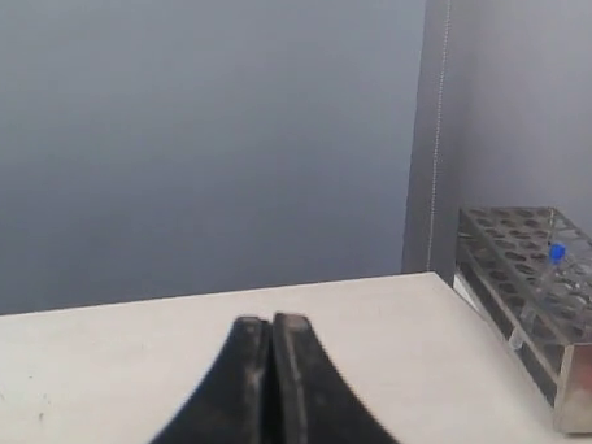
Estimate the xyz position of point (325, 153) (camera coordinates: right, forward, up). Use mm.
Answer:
(49, 1068, 114)

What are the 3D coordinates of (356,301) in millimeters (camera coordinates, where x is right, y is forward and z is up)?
(69, 740, -91)

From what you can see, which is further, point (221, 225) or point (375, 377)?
point (221, 225)

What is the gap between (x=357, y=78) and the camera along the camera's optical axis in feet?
3.388

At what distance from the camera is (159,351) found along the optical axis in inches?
24.99

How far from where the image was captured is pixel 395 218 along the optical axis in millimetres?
1147

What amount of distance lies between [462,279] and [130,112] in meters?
0.540

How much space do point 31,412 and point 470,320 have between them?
449 mm

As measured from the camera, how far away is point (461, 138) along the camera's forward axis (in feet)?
3.757

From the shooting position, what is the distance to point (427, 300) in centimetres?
74.9

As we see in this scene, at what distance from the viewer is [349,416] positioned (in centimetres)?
8.4

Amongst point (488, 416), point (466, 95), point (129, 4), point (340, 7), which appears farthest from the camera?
point (466, 95)

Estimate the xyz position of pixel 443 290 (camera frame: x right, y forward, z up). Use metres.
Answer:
(0.175, 0.773, -0.080)

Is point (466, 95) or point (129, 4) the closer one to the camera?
point (129, 4)

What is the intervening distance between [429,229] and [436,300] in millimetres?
427

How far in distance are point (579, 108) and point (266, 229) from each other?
62.3 cm

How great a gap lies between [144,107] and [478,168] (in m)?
0.608

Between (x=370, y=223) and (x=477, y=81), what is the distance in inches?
12.16

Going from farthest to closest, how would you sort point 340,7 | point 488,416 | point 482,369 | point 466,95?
point 466,95 → point 340,7 → point 482,369 → point 488,416

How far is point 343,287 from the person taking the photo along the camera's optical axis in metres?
0.768

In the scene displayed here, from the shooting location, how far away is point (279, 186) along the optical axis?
3.503 ft

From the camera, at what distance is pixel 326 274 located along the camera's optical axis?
3.776 feet

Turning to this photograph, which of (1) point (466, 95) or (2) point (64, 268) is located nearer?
(2) point (64, 268)
